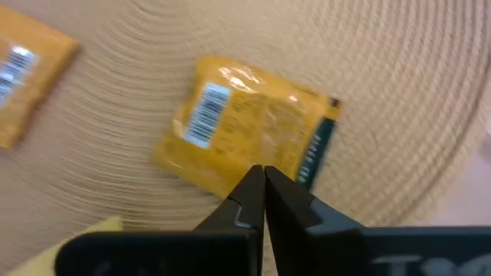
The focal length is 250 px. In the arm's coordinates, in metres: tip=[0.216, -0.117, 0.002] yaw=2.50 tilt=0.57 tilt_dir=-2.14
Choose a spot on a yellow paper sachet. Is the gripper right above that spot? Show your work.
Yellow paper sachet: at (38, 49)
Where the gripper would land: (267, 180)
Offset right in the image ≈ -0.117 m
Offset up in the image ≈ 0.066 m
Image right, in the arm's axes = (cos(yaw), sin(yaw)) = (cos(2.50), sin(2.50)) = (-0.801, 0.598)
Image up, in the arm's axes = (-sin(yaw), cos(yaw)) = (-0.598, -0.801)
Move = offset right · image right + offset up · image up = -0.117 · (-0.801, 0.598) + 0.066 · (-0.598, -0.801) = (0.054, -0.123) m
New position = tip + move = (0.216, -0.117) + (0.054, -0.123) = (0.270, -0.240) m
Distance to move = √(0.054² + (-0.123)²) = 0.134 m
Lined up (within 0.02 m)? 0.134 ≥ 0.02, so no
